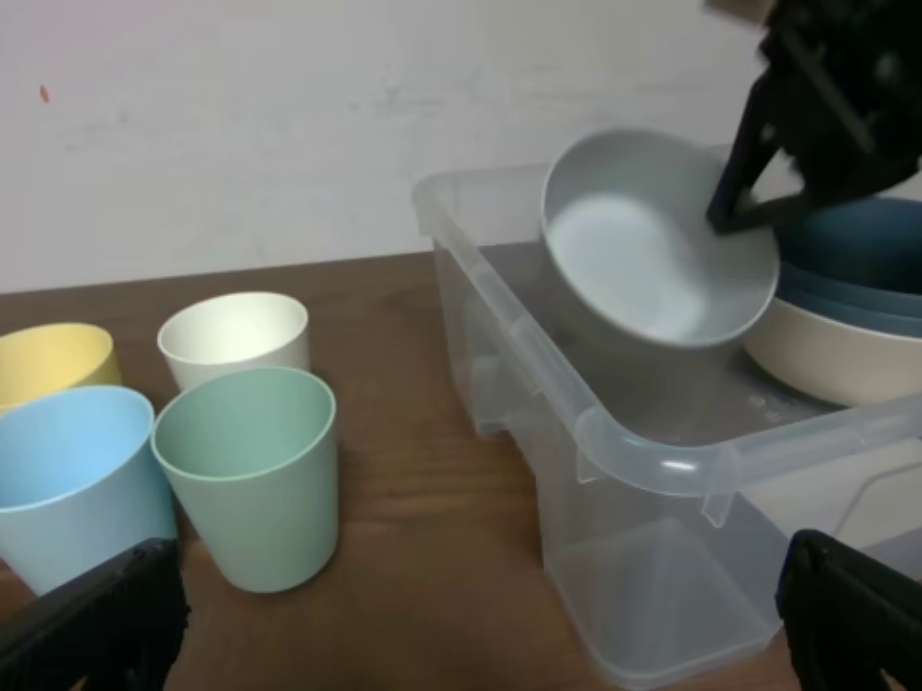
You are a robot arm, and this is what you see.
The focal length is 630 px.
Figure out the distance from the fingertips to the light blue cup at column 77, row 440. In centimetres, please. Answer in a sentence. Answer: The gap from the gripper tips to the light blue cup at column 77, row 440 is around 26.7 cm.
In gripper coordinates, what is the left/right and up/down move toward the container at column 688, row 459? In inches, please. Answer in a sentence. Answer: It's 2.3 in to the right and 1.0 in down in the gripper's frame.
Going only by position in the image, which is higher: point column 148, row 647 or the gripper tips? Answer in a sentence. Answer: The gripper tips are higher in the image.
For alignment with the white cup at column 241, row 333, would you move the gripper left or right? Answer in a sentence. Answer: The white cup at column 241, row 333 is positioned to the gripper's left.
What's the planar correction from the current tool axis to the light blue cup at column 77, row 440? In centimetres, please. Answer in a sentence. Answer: It's 18.3 cm to the left and 9.5 cm down in the gripper's frame.
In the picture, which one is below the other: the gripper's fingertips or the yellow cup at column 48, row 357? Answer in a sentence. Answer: The gripper's fingertips appear below the yellow cup at column 48, row 357 in the picture.
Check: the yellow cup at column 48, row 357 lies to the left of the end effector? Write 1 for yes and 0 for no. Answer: 1
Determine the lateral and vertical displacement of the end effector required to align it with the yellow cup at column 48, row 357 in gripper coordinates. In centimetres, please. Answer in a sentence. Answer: Move the gripper 22.8 cm to the left and 8.1 cm down.
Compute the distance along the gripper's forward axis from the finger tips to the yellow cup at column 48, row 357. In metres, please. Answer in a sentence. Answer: The yellow cup at column 48, row 357 lies ahead of the gripper tips, along the gripper axis, by 0.228 m.
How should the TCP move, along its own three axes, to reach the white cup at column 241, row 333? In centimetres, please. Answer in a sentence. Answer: It's 13.3 cm to the left, 8.1 cm down and 26.0 cm forward in the gripper's frame.
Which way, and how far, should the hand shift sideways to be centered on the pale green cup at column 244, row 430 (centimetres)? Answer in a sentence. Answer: The lateral move that lines the hand up with the pale green cup at column 244, row 430 is 11.0 cm to the left.
